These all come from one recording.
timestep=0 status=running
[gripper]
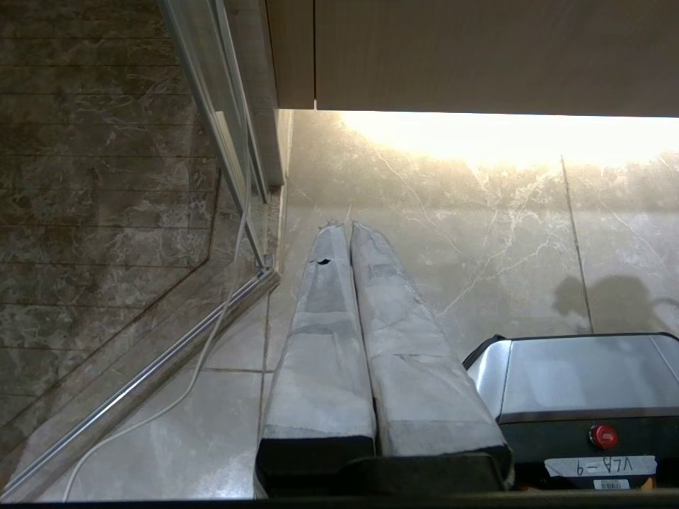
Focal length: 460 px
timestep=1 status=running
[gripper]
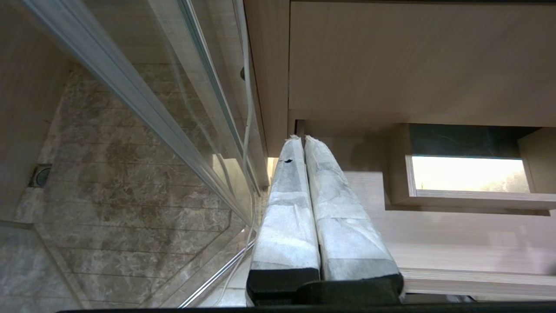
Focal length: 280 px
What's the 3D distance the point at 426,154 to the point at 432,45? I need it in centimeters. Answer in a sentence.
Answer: The 3D distance between the point at 426,154 and the point at 432,45 comes to 52.9cm.
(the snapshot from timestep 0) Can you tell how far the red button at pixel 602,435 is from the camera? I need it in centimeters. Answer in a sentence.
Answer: Relative to the camera, the red button at pixel 602,435 sits at a depth of 56.1cm.
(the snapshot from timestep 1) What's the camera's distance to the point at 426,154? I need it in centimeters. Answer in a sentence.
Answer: Looking through the camera, the point at 426,154 is about 85.8cm away.
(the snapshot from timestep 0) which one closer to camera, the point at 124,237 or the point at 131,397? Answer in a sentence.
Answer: Between the point at 124,237 and the point at 131,397, the one more in the foreground is the point at 131,397.
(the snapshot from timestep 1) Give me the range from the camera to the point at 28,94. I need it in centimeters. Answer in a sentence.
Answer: Along the camera's viewing axis, the point at 28,94 is 104.3cm out.
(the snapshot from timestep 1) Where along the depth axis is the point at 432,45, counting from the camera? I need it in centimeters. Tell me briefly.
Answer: The point at 432,45 lies at roughly 40.6cm from the camera.
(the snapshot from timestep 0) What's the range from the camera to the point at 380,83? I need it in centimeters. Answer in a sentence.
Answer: The estimated depth of the point at 380,83 from the camera is 70.5cm.
